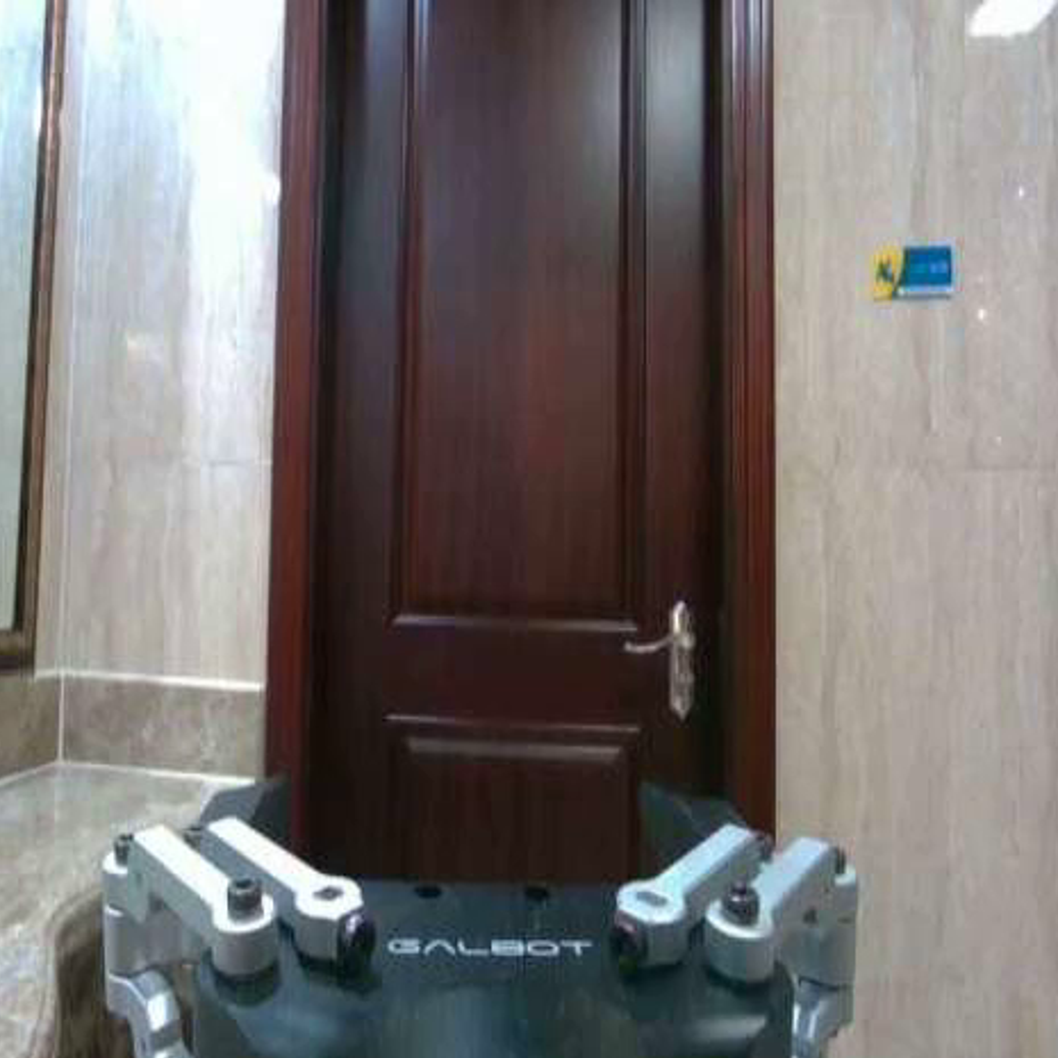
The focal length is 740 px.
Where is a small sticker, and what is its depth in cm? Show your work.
Position in the image: (906, 271)
Edges: (874, 273), (954, 273)
Size in pixels = 954 - 874 = 80 px
True size ≈ 12.2 cm
Distance from the camera = focal length * true size / size in pixels = 740 * 12.2 / 80 = 112.8 cm
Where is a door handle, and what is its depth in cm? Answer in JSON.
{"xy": [679, 642], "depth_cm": 124.7}
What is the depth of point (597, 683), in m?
1.277
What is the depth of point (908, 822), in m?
1.122
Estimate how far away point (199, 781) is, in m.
1.173
